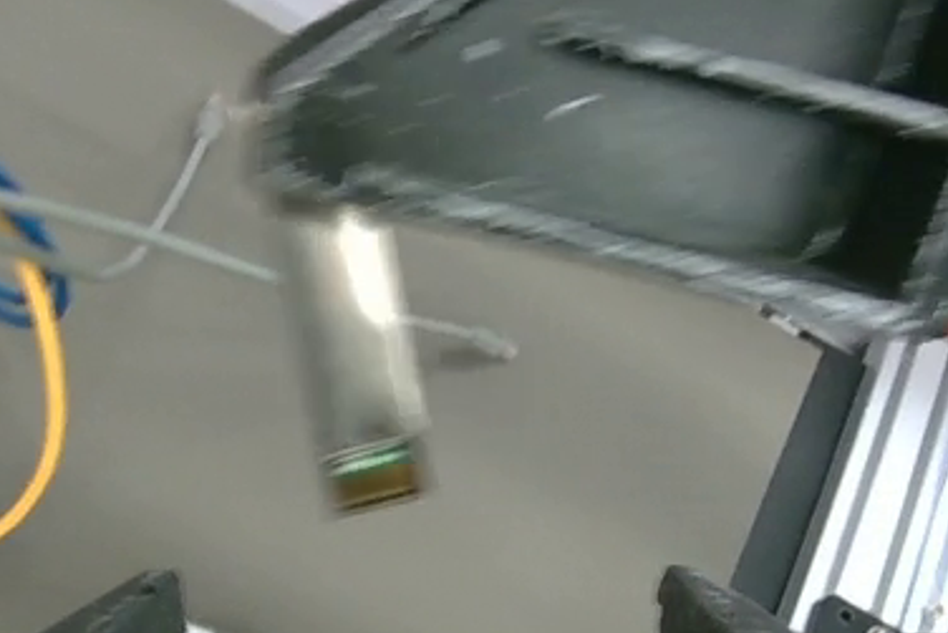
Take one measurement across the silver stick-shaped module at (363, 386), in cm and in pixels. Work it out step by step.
Real size ≈ 3.8 cm
Edges: (330, 208), (385, 503)
Size in pixels = sqrt((385 - 330)^2 + (503 - 208)^2) = 300 px
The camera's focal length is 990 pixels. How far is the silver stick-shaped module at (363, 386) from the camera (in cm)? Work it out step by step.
Depth = focal length * real size / size in pixels = 990 * 3.8 / 300 = 12.5 cm
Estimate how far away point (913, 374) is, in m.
0.624
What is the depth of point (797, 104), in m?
0.116
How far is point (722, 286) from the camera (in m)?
0.121
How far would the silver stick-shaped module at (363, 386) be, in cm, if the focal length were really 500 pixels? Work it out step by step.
Depth = focal length * real size / size in pixels = 500 * 3.8 / 300 = 6.3 cm
